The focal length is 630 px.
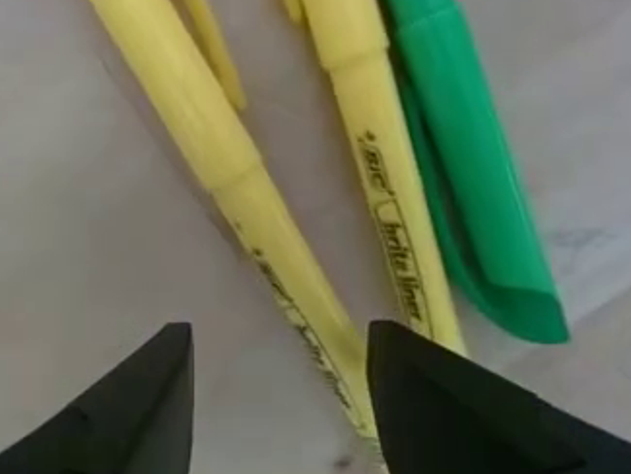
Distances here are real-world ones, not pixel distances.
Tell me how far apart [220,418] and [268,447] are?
0.48 inches

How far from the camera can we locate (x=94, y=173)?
114mm

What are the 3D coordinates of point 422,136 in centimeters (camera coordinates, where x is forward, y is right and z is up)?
(12.1, 1.9, 1.9)

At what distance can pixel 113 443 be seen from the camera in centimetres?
6.2

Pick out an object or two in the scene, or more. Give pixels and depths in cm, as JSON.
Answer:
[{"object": "yellow marker", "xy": [206, 109], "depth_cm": 10.7}]

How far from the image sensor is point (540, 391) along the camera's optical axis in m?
0.140

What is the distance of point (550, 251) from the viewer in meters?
0.134

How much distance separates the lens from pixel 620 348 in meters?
0.141

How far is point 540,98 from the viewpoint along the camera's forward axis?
0.128 metres

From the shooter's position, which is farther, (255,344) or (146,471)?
(255,344)

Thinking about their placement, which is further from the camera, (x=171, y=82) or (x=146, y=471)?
(x=171, y=82)

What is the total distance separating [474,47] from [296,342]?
64mm

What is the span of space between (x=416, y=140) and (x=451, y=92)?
11 mm

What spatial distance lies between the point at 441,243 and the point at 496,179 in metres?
0.016

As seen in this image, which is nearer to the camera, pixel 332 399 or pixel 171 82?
pixel 171 82

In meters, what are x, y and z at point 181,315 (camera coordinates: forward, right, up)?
(0.122, -0.027, -0.016)

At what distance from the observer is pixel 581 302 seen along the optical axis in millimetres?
137

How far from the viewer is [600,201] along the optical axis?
134mm
